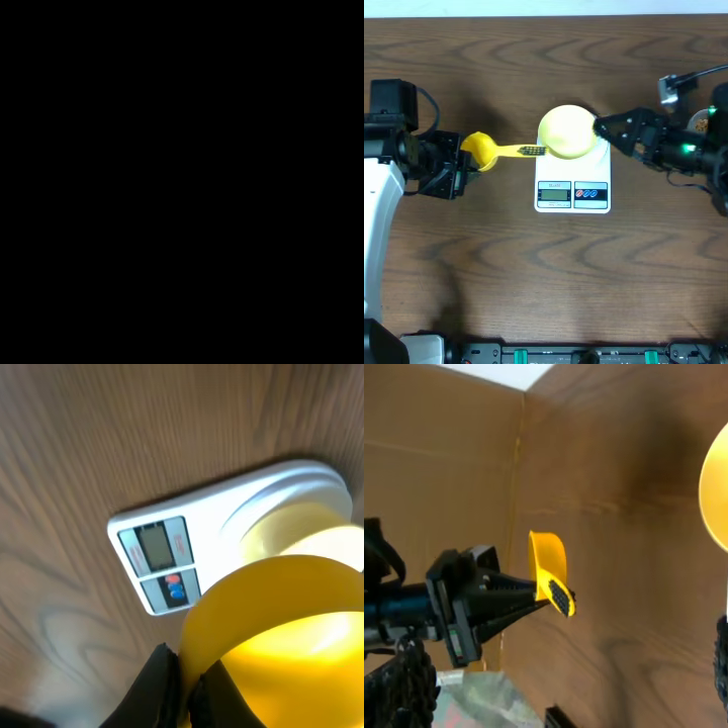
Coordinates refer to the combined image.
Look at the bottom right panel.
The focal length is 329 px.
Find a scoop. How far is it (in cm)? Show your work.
Position in the image: (548, 570)
Edges: (534, 575), (566, 571)
Size in the image = √((566 - 534)² + (575 - 571)²) = 32 px
Physical size ≈ 3.0 cm
Depth = focal length · physical size / size in the image = 329 · 3.0 / 32 = 30.8 cm
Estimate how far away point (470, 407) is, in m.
0.875
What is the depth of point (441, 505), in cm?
86.3
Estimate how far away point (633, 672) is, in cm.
45.1
